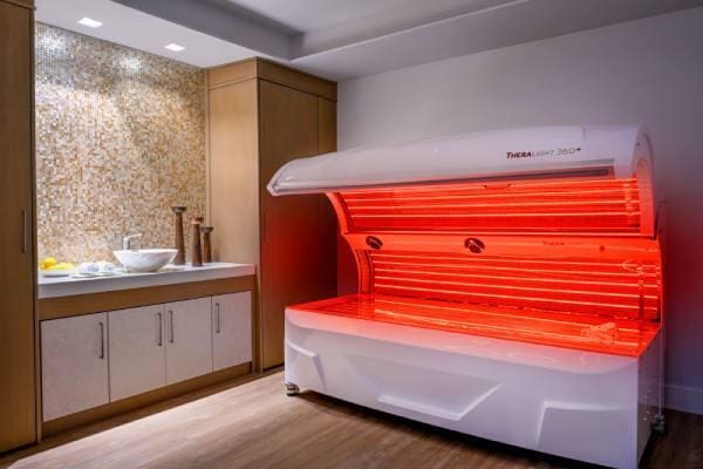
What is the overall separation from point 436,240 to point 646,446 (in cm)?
148

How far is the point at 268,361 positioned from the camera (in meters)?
3.98

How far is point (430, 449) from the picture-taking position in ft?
8.60

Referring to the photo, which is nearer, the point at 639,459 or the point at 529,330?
the point at 639,459

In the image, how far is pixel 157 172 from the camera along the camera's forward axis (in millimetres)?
3855

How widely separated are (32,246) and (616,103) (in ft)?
10.9

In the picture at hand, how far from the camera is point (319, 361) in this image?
125 inches

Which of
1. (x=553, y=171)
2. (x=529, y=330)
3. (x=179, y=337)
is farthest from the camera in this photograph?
(x=179, y=337)

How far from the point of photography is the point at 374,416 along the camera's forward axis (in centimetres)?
305

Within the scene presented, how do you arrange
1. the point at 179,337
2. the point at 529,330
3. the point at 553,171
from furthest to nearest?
the point at 179,337 → the point at 529,330 → the point at 553,171

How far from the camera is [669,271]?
3.08 m

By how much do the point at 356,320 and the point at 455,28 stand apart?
1818 mm

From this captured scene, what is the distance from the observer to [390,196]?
3334mm

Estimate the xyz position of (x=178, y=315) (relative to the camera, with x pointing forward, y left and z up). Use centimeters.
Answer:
(339, 109, -51)

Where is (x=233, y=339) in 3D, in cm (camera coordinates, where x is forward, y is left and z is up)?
(377, 83, -74)

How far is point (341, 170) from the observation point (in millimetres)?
2877

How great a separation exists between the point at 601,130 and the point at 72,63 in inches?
120

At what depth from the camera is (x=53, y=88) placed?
10.6 ft

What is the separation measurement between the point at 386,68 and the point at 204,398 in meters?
2.66

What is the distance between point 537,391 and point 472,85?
219 cm

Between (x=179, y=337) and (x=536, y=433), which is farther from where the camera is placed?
(x=179, y=337)

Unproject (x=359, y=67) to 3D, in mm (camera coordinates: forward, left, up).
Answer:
(4023, -57, 1251)

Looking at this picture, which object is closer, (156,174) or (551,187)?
(551,187)
